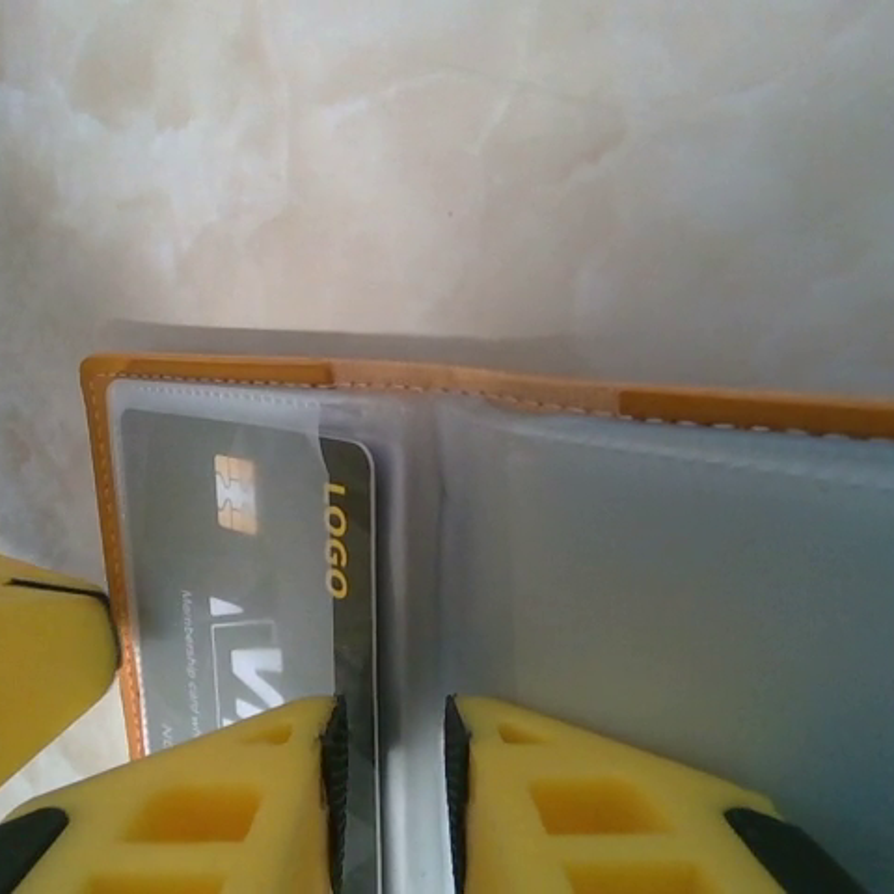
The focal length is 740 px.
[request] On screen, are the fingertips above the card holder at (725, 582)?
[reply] No.
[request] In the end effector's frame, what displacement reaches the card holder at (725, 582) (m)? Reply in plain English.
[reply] 0.03 metres to the right, 0.03 metres up and 0.01 metres back, relative to the hand.
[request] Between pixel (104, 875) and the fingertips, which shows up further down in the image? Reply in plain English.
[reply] Pixel (104, 875) is further down in the image.
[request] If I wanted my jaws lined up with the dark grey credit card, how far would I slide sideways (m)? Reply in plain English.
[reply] 0.02 metres to the left, roughly.
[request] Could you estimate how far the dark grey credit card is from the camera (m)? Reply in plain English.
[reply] Roughly 0.10 metres.
